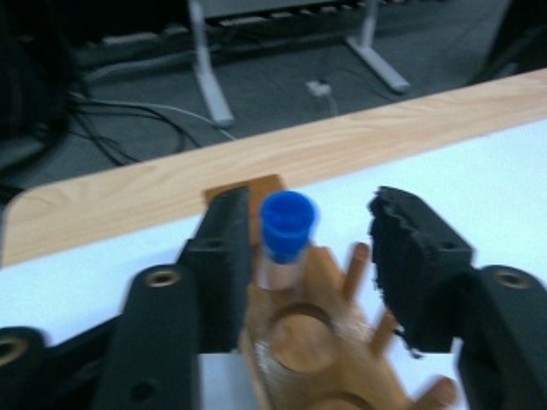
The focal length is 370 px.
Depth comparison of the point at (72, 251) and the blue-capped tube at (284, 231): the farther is the point at (72, 251).
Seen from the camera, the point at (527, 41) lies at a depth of 1278 millimetres.
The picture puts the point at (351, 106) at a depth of 1447 millimetres.
